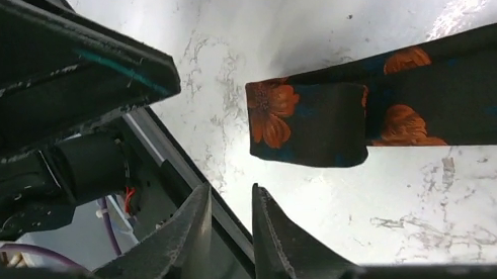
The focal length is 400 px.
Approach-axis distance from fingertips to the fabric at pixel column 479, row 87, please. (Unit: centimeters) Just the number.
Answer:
3.6
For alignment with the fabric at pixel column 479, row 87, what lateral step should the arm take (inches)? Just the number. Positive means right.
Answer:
3.9
